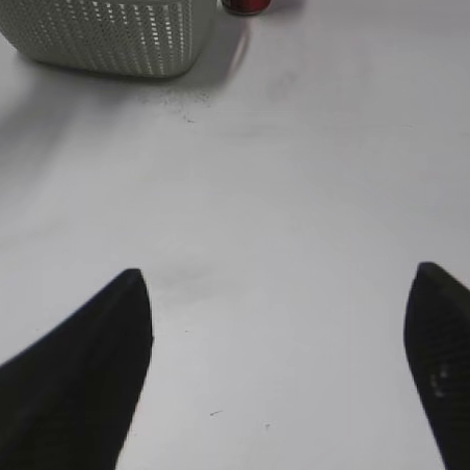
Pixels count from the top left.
In this image, how far are the gripper's fingertips from the basket at [108, 29]?
a) 78.6 inches
b) 14.2 inches
c) 25.1 inches
d) 44.4 inches

b

